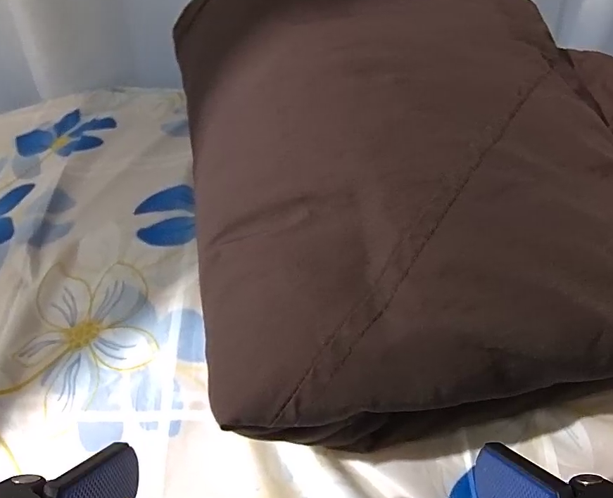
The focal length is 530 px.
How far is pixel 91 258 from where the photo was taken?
327 mm

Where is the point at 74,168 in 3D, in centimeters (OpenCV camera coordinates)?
(-19.0, -7.1, 40.3)

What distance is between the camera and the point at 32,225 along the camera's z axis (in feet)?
1.157

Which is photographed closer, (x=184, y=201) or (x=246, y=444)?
(x=246, y=444)

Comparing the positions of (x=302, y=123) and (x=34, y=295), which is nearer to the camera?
(x=302, y=123)

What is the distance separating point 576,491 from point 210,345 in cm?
15.0

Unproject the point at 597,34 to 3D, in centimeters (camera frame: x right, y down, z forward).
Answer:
(36.9, -28.8, 56.4)

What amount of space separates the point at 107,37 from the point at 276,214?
42.3 centimetres

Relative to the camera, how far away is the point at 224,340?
0.199 metres

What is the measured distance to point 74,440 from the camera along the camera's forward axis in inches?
9.18

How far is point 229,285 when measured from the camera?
21.5 centimetres

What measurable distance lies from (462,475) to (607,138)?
182 millimetres

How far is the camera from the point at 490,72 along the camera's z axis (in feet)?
0.834

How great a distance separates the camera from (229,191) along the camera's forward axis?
24.3 cm

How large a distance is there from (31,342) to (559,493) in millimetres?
285

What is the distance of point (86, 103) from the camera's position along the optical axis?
492mm

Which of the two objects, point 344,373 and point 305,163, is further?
point 305,163

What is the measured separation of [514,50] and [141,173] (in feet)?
0.916

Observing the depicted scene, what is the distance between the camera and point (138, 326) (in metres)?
0.286

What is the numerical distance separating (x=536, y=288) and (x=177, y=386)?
179mm

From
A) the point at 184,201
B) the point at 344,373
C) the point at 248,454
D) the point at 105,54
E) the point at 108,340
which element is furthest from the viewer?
the point at 105,54

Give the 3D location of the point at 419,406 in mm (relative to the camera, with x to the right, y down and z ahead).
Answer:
(42, 58, 186)

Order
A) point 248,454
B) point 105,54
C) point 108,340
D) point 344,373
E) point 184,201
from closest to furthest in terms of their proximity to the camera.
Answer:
point 344,373, point 248,454, point 108,340, point 184,201, point 105,54
